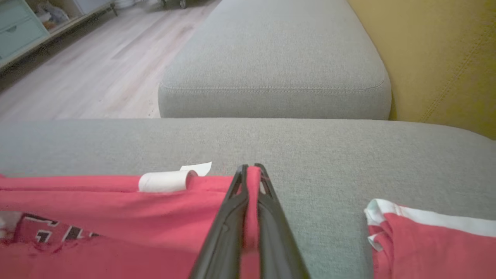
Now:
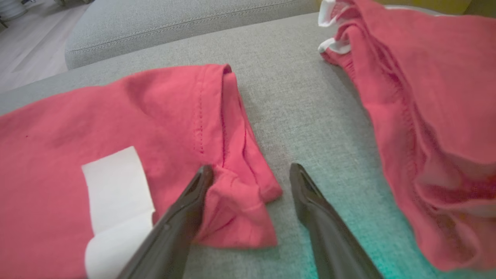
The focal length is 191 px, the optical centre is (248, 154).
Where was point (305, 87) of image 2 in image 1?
[341, 247]
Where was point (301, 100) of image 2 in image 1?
[333, 262]
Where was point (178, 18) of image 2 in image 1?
[256, 84]
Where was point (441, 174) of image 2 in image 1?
out of view
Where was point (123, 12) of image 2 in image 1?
[213, 65]
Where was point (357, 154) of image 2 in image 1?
out of view
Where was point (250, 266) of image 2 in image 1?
out of view
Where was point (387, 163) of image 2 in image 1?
out of view
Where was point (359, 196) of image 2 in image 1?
out of view
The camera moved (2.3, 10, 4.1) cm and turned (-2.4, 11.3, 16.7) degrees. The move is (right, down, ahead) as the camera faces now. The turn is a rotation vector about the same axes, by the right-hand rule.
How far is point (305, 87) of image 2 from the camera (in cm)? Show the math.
Same point in image 1: (341, 247)
Lens distortion: small
Without the rotation = (341, 247) rotated by (2.4, -11.3, -16.7) degrees = (316, 208)
Shift in y = 208 - 87 = 121 px
Pixels from centre = 208 - 154 = 54 px
Depth = (focal length * move down - pixels from centre * move ahead) / shift = (191 * 10 - 54 * 4.1) / 121 = (1910 - 221.4) / 121 = 1688.6 / 121 = 14.0 cm
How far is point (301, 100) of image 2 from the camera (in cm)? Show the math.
Same point in image 1: (333, 262)
Lens distortion: small
Without the rotation = (333, 262) rotated by (2.4, -11.3, -16.7) degrees = (313, 223)
Shift in y = 223 - 100 = 123 px
Pixels from centre = 223 - 154 = 69 px
Depth = (focal length * move down - pixels from centre * move ahead) / shift = (191 * 10 - 69 * 4.1) / 123 = (1910 - 282.9) / 123 = 1627.1 / 123 = 13.2 cm
